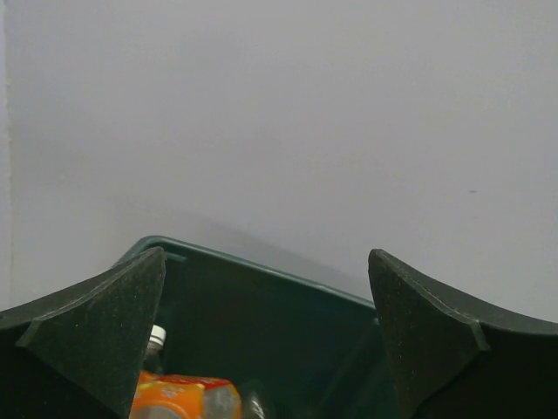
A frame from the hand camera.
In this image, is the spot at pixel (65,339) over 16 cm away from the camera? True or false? false
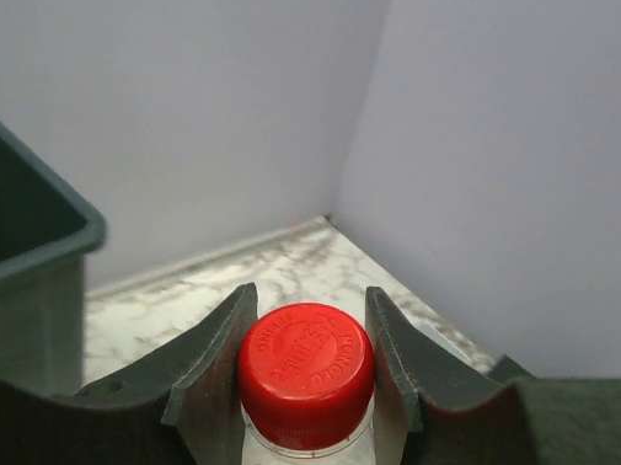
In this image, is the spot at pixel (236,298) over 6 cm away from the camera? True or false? true
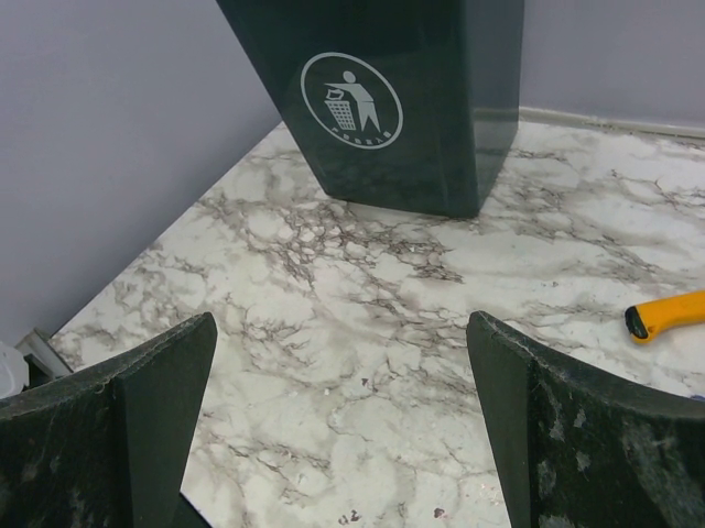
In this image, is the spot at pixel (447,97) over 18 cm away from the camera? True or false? true
